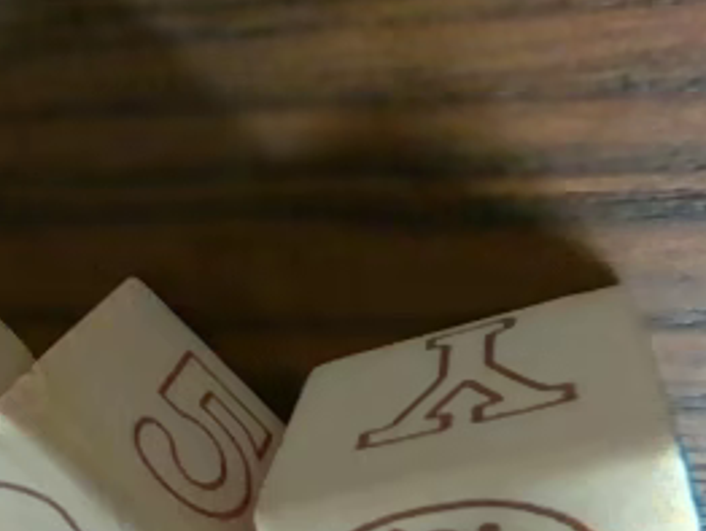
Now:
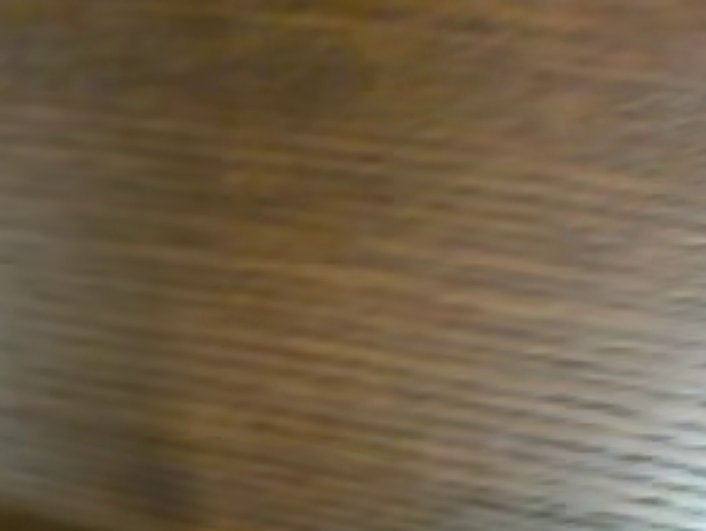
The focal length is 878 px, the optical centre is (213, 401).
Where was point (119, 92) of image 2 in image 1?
out of view
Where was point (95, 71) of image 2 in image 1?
out of view
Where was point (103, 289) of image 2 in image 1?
out of view
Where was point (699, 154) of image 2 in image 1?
out of view
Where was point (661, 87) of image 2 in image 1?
out of view
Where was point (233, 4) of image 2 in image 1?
out of view
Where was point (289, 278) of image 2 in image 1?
out of view
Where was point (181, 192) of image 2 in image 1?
out of view
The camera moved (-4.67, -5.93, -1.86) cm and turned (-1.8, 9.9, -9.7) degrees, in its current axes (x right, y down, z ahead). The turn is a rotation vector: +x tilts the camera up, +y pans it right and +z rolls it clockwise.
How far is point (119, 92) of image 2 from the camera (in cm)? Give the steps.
In image 1: out of view, so can't triangulate
Estimated depth: about 8.5 cm
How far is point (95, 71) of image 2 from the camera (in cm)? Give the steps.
In image 1: out of view, so can't triangulate
Estimated depth: about 8.4 cm
